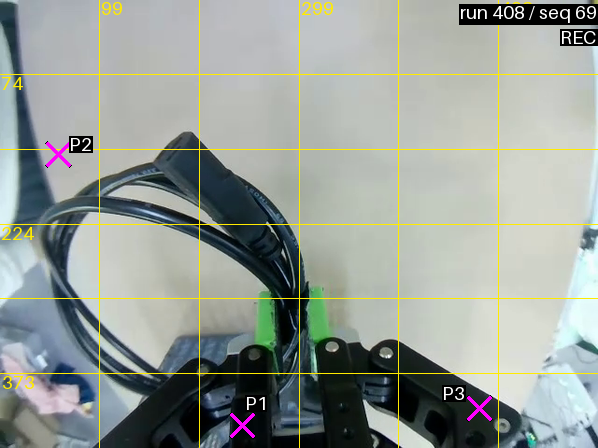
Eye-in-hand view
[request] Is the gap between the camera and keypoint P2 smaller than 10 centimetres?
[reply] No
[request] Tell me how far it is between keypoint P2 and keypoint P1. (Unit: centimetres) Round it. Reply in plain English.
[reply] The distance is about 34 centimetres.
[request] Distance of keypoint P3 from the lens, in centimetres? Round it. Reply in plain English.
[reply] Somewhere near 7 centimetres.
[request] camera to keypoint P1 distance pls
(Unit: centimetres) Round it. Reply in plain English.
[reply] The camera is 8 centimetres from keypoint P1.
